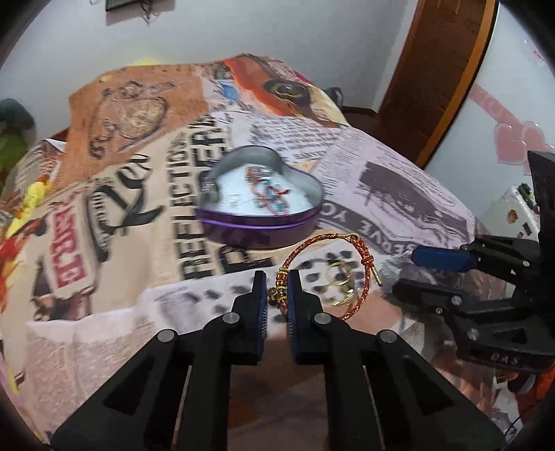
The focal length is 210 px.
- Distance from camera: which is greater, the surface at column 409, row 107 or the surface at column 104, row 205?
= surface at column 409, row 107
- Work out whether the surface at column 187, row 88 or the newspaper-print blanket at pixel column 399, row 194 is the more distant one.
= surface at column 187, row 88
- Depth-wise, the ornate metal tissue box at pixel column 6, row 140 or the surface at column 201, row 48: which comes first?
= no ornate metal tissue box visible
